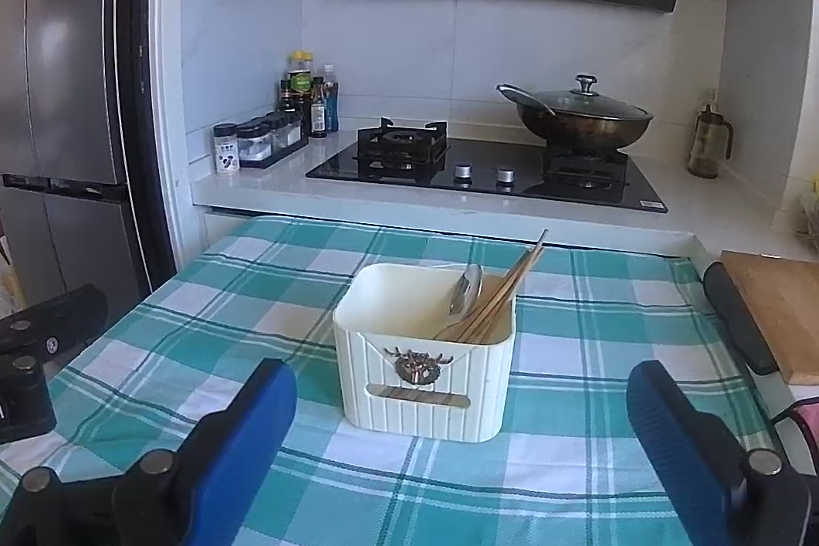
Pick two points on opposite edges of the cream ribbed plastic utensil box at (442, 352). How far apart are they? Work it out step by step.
Real size ≈ 15.2 cm
Edge pixels: (335, 343), (511, 359)
Size in pixels = √((511 - 335)² + (359 - 343)²) = 177 px
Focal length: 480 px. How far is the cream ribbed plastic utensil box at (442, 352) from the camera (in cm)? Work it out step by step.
Distance from the camera = focal length · real size / size in pixels = 480 · 15.2 / 177 = 41.2 cm
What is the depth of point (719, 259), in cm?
67.3
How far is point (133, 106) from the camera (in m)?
0.782
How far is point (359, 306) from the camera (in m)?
0.467
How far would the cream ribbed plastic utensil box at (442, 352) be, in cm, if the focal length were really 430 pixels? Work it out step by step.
Distance from the camera = focal length · real size / size in pixels = 430 · 15.2 / 177 = 36.9 cm
